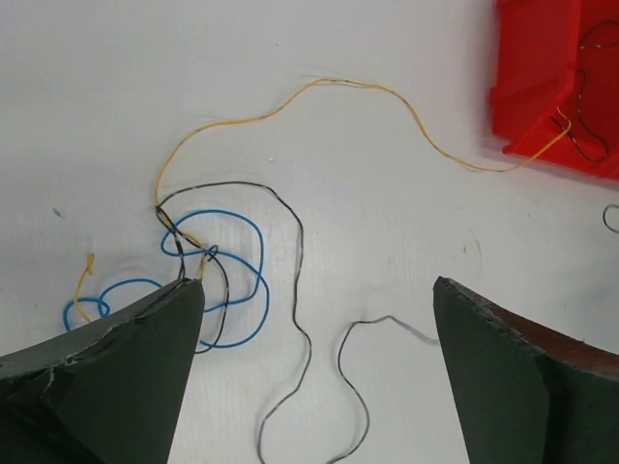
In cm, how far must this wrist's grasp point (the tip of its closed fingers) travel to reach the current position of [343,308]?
17.4

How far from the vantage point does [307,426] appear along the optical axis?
30.2cm

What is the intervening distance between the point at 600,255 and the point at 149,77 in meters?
0.46

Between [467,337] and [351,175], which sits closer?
[467,337]

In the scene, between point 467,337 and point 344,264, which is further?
point 344,264

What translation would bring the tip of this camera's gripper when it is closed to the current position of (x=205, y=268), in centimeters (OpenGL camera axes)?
(-7.0, -0.4, -12.9)

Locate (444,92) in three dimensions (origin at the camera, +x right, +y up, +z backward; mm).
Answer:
(116, 121, -360)

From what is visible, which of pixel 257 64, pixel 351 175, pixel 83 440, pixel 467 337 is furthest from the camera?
pixel 351 175

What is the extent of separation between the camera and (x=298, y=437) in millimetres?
300

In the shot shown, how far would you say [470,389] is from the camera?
111 millimetres

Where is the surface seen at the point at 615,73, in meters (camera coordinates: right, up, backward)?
(0.280, 0.145, -0.373)

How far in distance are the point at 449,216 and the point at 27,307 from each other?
0.31 meters

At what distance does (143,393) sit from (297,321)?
20.5 cm

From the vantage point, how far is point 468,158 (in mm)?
368

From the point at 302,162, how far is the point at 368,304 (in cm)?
12.1

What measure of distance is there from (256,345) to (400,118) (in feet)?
0.70

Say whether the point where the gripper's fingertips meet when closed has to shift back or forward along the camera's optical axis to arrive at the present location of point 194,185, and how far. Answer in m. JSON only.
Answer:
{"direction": "forward", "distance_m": 0.129}

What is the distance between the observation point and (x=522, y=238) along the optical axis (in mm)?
391

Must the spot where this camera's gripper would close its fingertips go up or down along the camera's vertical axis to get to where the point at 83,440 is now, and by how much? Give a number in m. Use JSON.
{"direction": "down", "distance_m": 0.018}

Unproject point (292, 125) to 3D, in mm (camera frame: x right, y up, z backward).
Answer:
(-13, 78, -306)

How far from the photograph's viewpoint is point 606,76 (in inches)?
14.91

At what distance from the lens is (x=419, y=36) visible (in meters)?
0.35

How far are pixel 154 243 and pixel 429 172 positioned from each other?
0.23 m

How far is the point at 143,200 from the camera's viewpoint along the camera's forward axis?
0.871 ft

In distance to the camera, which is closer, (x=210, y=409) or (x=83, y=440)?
(x=83, y=440)

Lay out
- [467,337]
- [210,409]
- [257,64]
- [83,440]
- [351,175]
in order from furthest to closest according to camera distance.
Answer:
[351,175], [257,64], [210,409], [467,337], [83,440]

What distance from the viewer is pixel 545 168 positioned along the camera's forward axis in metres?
0.41
